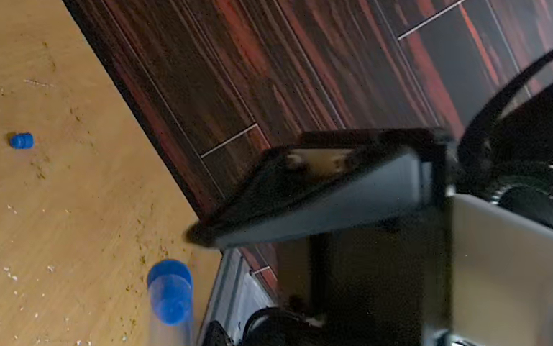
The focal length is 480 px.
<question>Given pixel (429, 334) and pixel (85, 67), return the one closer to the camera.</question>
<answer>Pixel (429, 334).</answer>
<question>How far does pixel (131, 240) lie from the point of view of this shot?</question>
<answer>~58.6 cm.</answer>
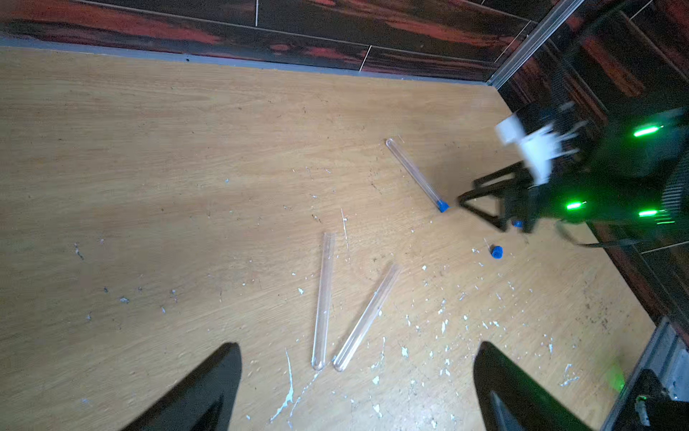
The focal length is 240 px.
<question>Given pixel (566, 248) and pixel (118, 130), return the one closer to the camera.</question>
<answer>Pixel (118, 130).</answer>
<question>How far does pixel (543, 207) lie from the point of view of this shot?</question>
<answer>~30.7 cm.</answer>
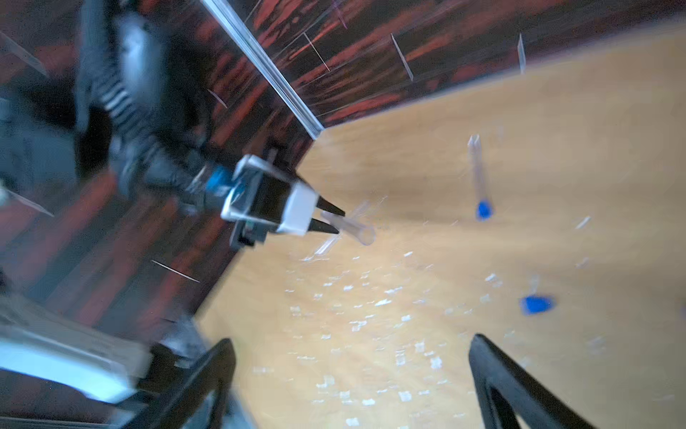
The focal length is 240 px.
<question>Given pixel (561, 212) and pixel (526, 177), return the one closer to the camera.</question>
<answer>Pixel (561, 212).</answer>
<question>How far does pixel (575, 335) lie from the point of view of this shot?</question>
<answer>~21.6 cm.</answer>
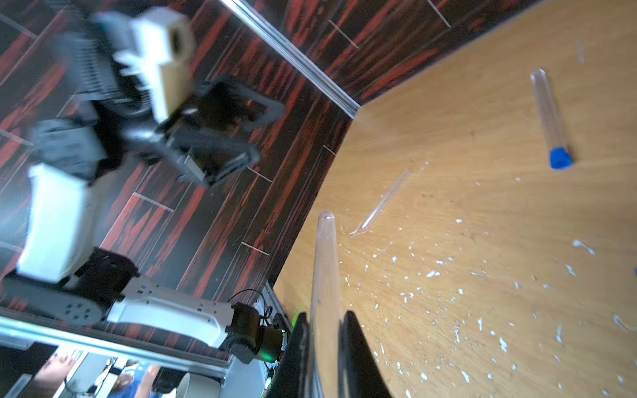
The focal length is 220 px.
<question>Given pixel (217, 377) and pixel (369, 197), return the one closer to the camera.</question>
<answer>Pixel (369, 197).</answer>
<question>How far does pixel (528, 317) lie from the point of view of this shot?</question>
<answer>~21.1 cm.</answer>
